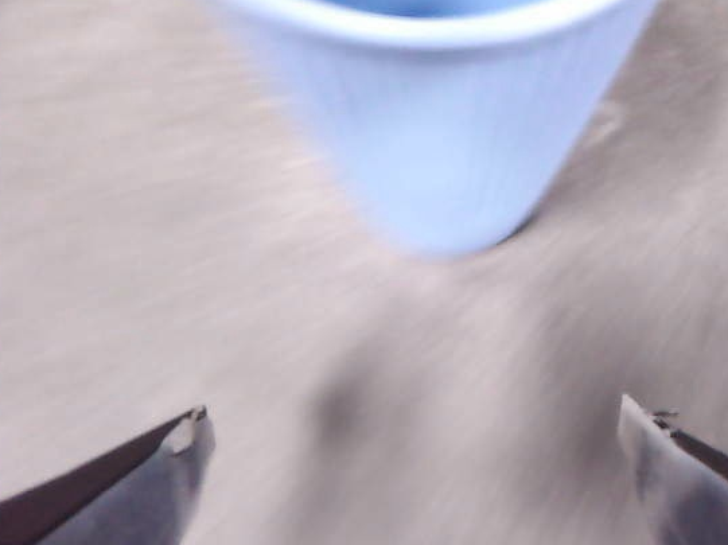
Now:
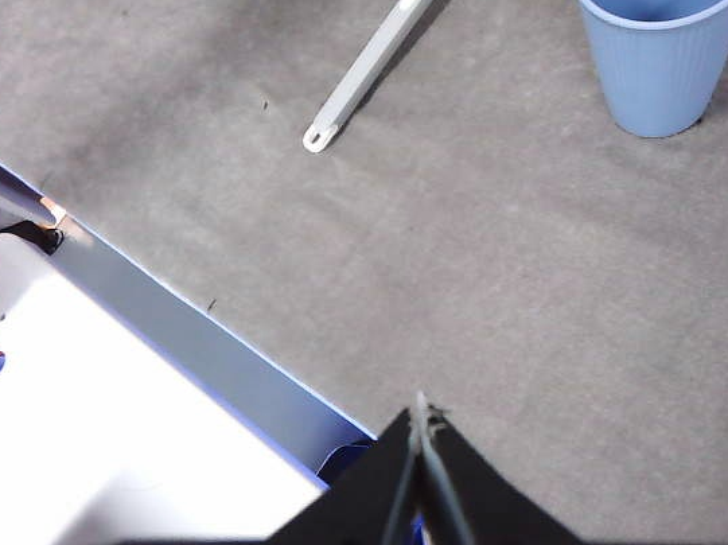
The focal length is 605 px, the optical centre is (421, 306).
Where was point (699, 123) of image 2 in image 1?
[523, 230]
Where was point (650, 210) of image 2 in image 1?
[443, 415]
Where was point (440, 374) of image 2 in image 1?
out of view
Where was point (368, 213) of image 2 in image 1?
out of view
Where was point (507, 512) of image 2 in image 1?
on the gripper
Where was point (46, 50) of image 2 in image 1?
out of view
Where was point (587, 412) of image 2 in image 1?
out of view
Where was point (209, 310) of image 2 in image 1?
out of view
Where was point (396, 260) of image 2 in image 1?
out of view
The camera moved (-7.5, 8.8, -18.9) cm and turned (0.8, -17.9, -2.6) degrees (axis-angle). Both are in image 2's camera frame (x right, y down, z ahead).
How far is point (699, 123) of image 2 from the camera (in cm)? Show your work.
Match in image 1: (523, 230)
Lens distortion: small
Corrected for the turn = (523, 230) rotated by (-0.8, 17.9, 2.6) degrees = (739, 240)
Shift in y = 240 - 123 = 117 px
Pixels from centre = 240 - 306 = -66 px
Depth = (focal length * move down - pixels from centre * move ahead) / shift = (605 * 8.8 - (-66) * (-18.9)) / 117 = (5324 - 1247.4) / 117 = 4076.6 / 117 = 34.8 cm
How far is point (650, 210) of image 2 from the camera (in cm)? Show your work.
Match in image 1: (443, 415)
Lens distortion: small
Corrected for the turn = (443, 415) rotated by (-0.8, 17.9, 2.6) degrees = (636, 436)
Shift in y = 436 - 210 = 226 px
Pixels from centre = 436 - 306 = 130 px
Depth = (focal length * move down - pixels from centre * move ahead) / shift = (605 * 8.8 - 130 * (-18.9)) / 226 = (5324 - (-2457)) / 226 = 7781 / 226 = 34.4 cm
